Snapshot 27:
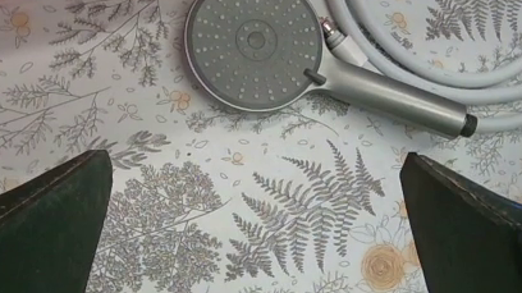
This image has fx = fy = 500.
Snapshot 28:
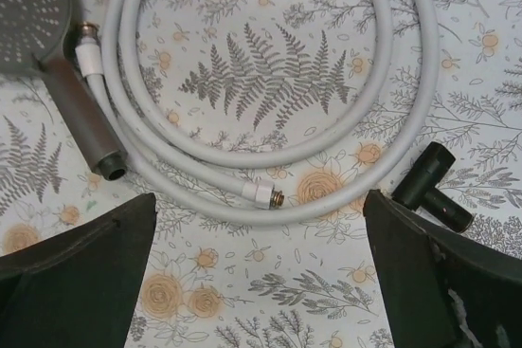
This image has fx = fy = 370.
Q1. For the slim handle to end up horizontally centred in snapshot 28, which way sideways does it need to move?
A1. right

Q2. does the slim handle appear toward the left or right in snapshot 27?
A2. right

